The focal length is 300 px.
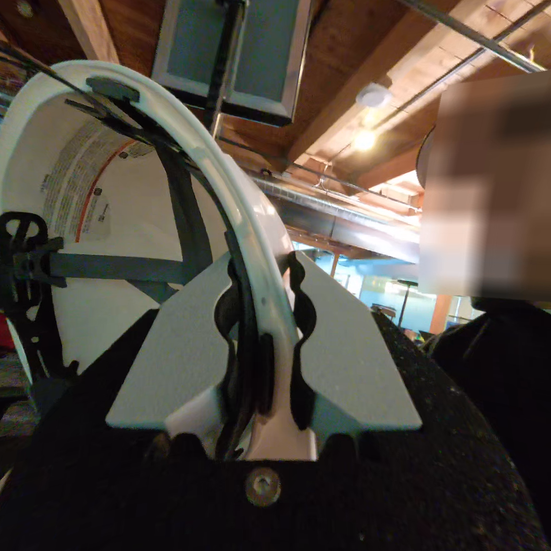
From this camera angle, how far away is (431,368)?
3.01 inches

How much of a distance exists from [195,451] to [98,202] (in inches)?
8.39

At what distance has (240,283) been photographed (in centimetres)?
11.5

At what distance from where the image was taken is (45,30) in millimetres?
3227

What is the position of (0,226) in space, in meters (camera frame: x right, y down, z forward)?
(-0.182, -0.031, 0.189)

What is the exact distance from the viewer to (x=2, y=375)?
246.6 cm

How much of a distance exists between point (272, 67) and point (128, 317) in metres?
0.50

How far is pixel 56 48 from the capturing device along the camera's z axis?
3.47m

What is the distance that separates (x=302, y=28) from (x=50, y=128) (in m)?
0.53

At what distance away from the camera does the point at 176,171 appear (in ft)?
0.47

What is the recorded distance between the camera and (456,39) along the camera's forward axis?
92.92 inches

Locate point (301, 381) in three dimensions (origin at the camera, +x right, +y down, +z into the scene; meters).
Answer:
(0.006, 0.027, 0.072)

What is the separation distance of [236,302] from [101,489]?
69mm

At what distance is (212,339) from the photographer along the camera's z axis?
0.274 ft

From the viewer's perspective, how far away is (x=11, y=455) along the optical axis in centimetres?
102.1

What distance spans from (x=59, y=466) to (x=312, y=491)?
0.156ft

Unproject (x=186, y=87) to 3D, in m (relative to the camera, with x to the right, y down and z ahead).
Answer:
(-0.148, -0.305, 0.488)

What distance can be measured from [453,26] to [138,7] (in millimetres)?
2639
